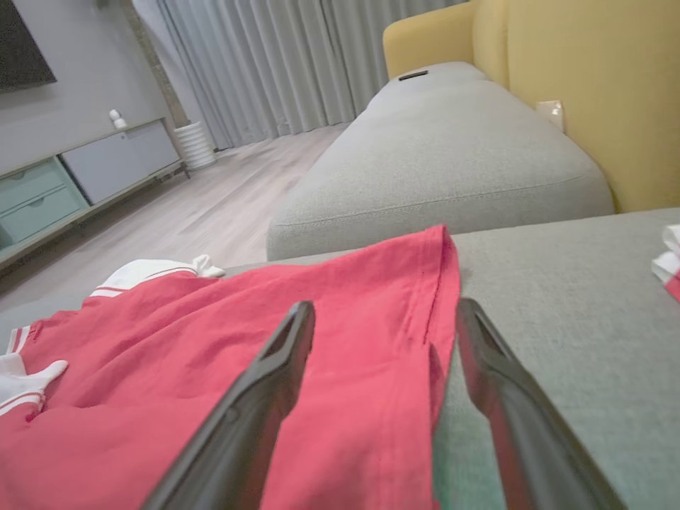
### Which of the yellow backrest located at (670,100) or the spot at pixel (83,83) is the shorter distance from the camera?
The yellow backrest located at (670,100)

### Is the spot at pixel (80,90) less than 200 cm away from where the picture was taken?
No

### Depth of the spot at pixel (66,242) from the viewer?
233.6 cm

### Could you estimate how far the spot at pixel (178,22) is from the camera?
357.7 cm

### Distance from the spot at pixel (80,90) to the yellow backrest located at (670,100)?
333.4 cm

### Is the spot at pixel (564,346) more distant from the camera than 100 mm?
Yes

